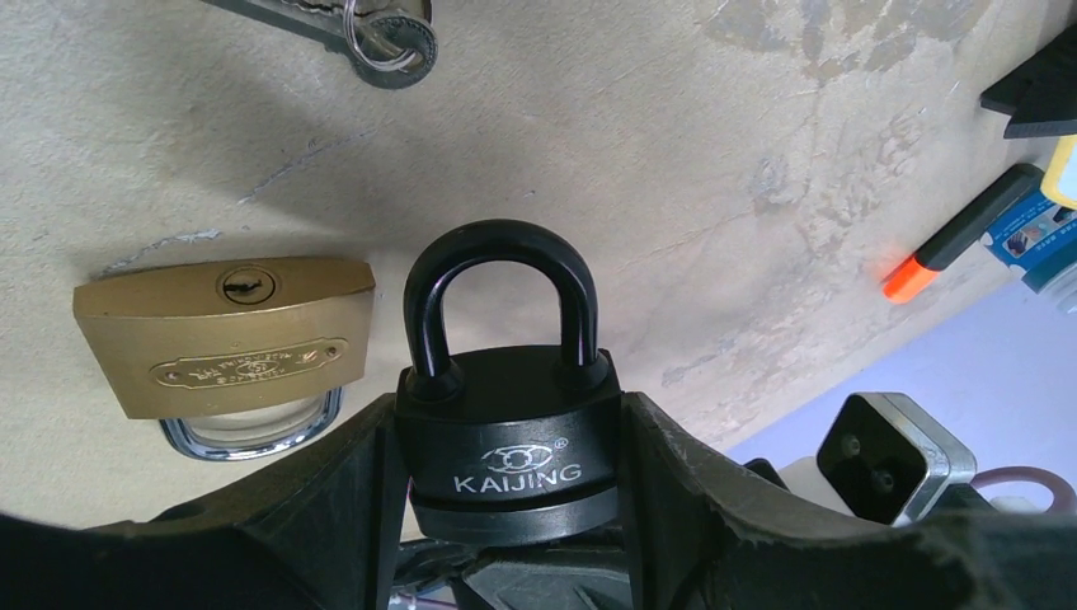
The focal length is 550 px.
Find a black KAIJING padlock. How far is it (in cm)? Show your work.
Pixel: (506, 409)
Edge pixels: (399, 383), (617, 383)
Size in the image = 617 - 399 = 218 px
Real size ≈ 5.2 cm
Depth = focal length * real size / size in the image = 550 * 5.2 / 218 = 13.1 cm
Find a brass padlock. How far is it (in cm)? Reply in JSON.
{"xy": [226, 339], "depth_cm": 13.9}
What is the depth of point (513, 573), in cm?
16.5
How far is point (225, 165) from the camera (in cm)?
12.0
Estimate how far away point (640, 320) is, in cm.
27.0
